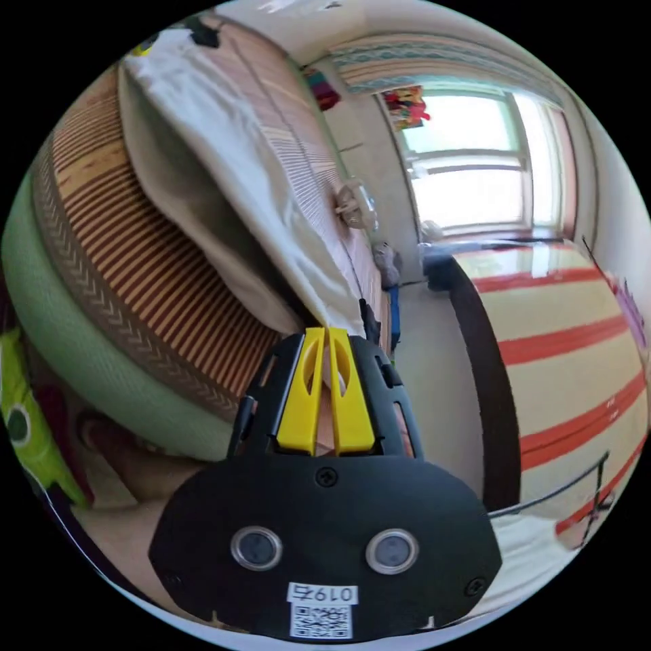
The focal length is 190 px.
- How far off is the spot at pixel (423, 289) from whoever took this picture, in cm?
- 214.4 cm.
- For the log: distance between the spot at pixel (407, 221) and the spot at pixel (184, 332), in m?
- 2.165 m.
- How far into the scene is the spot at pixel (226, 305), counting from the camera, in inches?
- 10.2 in.
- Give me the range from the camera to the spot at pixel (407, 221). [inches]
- 67.8 in.
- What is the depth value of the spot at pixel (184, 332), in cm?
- 19.5 cm.
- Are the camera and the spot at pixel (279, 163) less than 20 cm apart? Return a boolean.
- False
